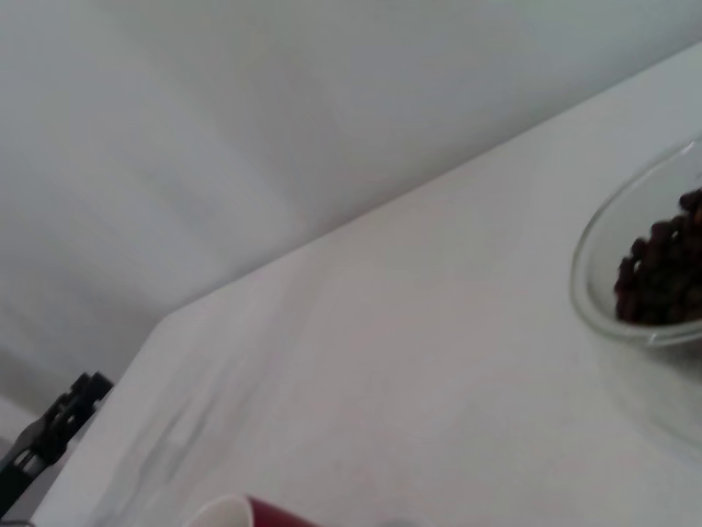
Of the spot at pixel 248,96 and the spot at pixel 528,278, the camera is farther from the spot at pixel 248,96.
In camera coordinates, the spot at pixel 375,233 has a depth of 586 millimeters.
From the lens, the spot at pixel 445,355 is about 394 millimeters away.
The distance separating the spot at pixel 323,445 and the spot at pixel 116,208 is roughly 448 millimeters.
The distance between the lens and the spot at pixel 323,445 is 430 millimeters.
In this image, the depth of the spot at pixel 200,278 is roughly 816 millimeters.
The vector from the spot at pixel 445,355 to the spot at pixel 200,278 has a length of 490 millimeters.
